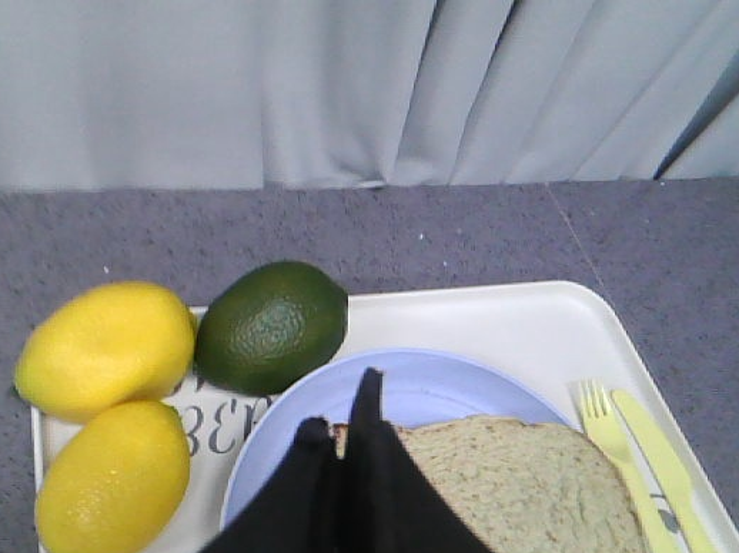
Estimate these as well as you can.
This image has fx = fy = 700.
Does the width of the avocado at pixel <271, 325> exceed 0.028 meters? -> Yep
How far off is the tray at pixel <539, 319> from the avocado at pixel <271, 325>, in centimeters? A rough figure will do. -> Around 22 centimeters, point to point.
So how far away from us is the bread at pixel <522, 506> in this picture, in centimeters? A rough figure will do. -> The camera is 33 centimeters from the bread at pixel <522, 506>.
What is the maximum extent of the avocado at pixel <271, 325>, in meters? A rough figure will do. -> 0.09 meters end to end.
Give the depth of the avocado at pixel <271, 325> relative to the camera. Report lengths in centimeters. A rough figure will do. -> 35 centimeters or so.
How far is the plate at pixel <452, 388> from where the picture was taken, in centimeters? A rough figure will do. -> I'd say 43 centimeters.
